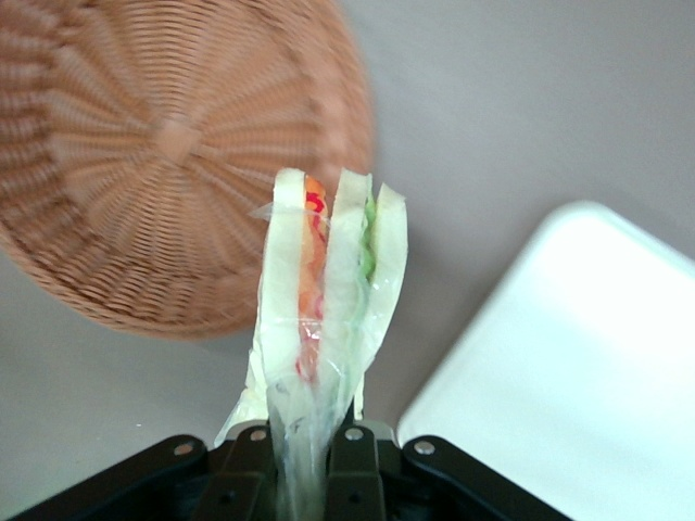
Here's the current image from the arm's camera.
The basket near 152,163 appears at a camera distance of 32.5 cm.
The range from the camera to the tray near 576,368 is 35.2 cm.
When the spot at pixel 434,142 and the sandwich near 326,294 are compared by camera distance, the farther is the spot at pixel 434,142.
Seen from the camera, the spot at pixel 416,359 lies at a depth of 36.6 cm.
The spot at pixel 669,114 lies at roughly 29.8 cm from the camera.
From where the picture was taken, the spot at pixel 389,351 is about 36.6 cm away.
